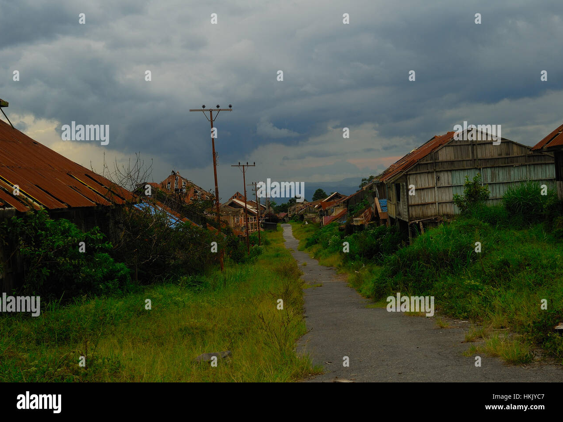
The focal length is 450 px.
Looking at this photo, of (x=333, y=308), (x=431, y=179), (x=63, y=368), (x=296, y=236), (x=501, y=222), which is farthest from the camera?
(x=296, y=236)

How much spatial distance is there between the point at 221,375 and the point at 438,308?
275 inches

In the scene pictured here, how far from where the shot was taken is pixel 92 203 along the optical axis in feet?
45.7

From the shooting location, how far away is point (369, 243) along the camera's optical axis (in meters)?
26.3

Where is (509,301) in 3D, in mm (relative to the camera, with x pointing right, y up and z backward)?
(4758, -1890, -9345)

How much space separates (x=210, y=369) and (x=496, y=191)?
1888 centimetres

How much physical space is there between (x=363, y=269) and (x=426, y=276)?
974 cm

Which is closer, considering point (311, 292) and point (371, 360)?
point (371, 360)

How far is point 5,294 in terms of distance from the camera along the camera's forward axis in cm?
978

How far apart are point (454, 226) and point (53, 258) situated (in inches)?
522

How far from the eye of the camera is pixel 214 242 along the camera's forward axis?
63.2 feet

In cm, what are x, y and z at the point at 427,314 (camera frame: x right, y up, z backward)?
(358, -254, -1095)

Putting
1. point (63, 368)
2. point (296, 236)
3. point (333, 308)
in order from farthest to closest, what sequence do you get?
point (296, 236)
point (333, 308)
point (63, 368)

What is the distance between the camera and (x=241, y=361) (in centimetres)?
717

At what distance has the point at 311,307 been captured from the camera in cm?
1437

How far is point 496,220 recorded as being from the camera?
1684 cm

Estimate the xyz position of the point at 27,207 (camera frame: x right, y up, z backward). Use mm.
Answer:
(-6003, 88, -10543)

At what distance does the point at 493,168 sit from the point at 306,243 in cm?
2980

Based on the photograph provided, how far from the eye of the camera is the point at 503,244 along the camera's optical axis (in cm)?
1387

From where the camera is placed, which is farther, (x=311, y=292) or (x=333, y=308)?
(x=311, y=292)

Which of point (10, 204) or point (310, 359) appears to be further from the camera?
point (10, 204)

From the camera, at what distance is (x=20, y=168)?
13.3 metres
